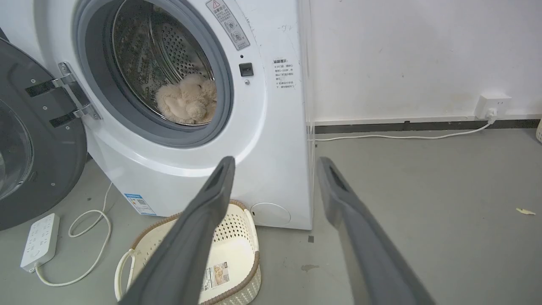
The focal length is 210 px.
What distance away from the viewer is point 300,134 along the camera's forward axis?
39.2 centimetres

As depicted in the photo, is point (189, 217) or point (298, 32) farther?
point (298, 32)

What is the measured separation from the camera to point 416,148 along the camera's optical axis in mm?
812

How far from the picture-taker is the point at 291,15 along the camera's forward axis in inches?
11.09

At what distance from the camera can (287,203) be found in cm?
52.7

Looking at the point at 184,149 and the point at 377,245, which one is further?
the point at 184,149

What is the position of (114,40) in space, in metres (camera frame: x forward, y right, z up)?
(0.460, -0.350, 0.248)

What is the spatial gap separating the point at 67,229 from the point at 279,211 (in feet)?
2.801

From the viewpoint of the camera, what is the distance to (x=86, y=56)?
1.331ft

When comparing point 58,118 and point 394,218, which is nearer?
point 58,118

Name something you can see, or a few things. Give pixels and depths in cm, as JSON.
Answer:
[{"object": "open washing machine door", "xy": [42, 139], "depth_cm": 43.5}]

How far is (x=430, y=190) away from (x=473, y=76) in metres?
0.468

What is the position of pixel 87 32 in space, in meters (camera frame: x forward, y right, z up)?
(0.379, -0.345, 0.222)

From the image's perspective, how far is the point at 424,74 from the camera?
0.754 m

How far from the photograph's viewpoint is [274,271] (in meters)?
0.539

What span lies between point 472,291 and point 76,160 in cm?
96.6

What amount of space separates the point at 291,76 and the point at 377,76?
2.056 feet

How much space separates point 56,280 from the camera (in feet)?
1.991
